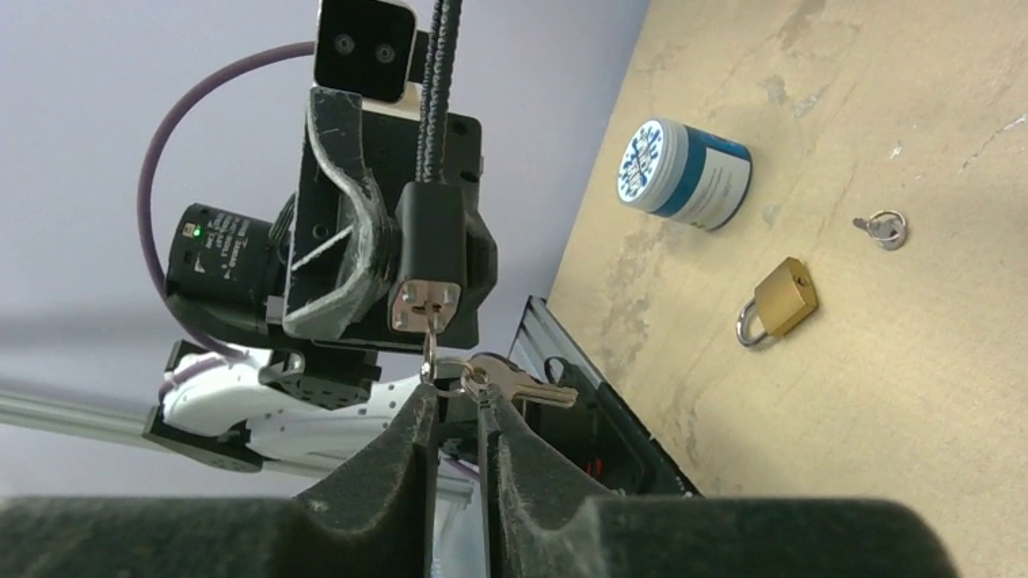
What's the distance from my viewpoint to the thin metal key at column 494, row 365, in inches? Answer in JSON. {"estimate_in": 19.3}
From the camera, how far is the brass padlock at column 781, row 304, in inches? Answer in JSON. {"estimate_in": 13.1}
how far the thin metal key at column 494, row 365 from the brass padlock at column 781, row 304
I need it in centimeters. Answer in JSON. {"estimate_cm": 22.5}
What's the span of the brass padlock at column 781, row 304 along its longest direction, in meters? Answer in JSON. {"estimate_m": 0.058}
